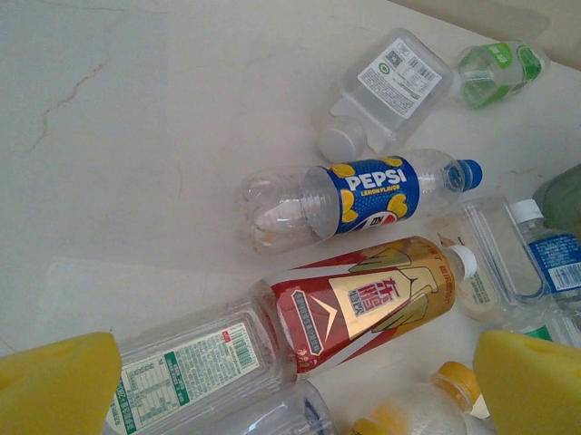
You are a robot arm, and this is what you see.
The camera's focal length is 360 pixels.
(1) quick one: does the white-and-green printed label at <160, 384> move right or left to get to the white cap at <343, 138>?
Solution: Right
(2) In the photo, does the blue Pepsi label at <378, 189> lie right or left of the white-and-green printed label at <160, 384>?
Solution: Right
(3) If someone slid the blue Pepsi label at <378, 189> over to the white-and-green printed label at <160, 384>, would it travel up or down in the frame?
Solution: Down
